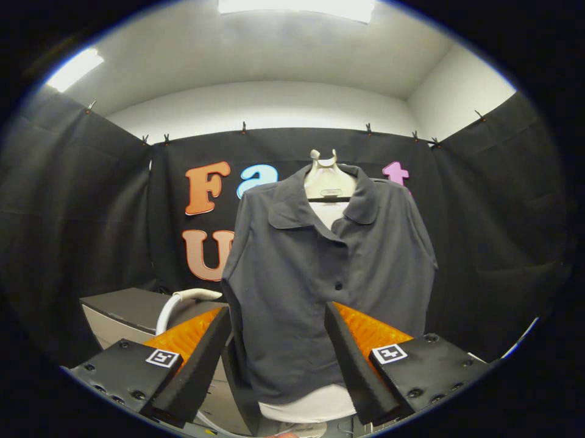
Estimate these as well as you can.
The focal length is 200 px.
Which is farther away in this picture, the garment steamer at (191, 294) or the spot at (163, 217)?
the spot at (163, 217)
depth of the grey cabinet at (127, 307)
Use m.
0.410 m
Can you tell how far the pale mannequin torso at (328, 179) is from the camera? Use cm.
47.2 cm
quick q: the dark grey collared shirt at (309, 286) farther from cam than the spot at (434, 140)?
nope
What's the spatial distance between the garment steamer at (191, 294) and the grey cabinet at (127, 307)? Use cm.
24.6 cm
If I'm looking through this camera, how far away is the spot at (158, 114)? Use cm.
146.2 cm
